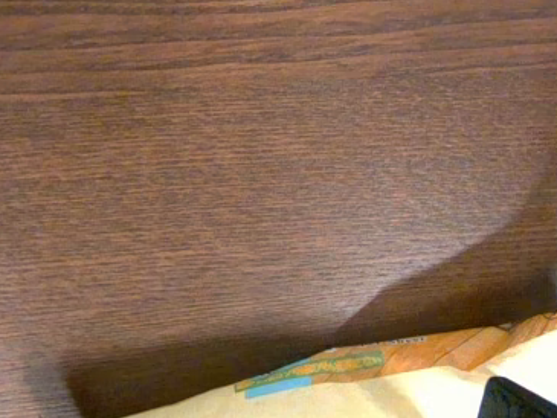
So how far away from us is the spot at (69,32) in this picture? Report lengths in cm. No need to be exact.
14
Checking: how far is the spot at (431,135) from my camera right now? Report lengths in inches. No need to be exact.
6
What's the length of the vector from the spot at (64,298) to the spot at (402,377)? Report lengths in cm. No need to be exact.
12
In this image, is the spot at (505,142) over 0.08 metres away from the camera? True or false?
True.
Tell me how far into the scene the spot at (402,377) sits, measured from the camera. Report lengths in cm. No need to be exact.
16
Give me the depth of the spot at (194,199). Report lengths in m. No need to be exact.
0.16
